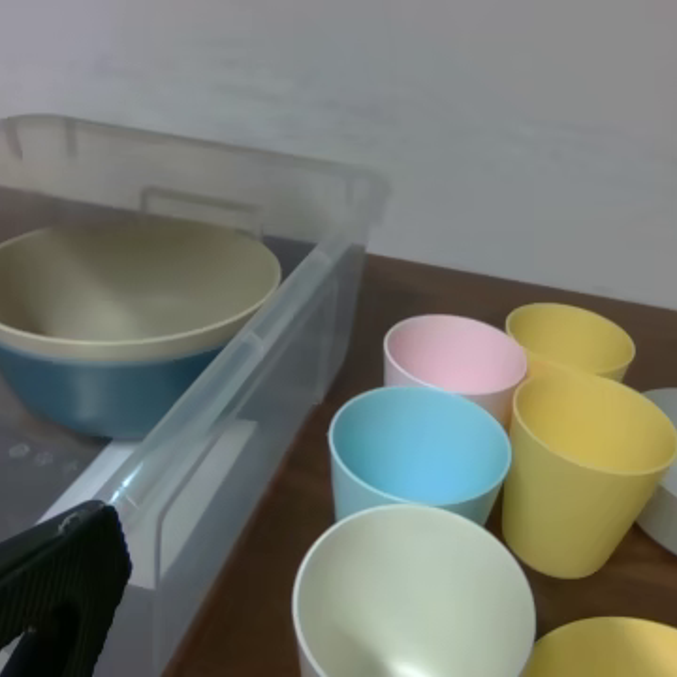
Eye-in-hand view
Prompt: What distance is the yellow bowl located at x=604, y=647 from the robot's fingertips?
A) 6 cm
B) 31 cm
C) 10 cm
D) 18 cm
Response: D)

Prompt: What distance is the yellow cup located at x=591, y=431 from the robot's fingertips?
A) 25 cm
B) 42 cm
C) 70 cm
D) 15 cm
Response: A)

Prompt: What distance is the light blue cup located at x=420, y=442 from the robot's fingertips?
A) 20 cm
B) 39 cm
Response: A)

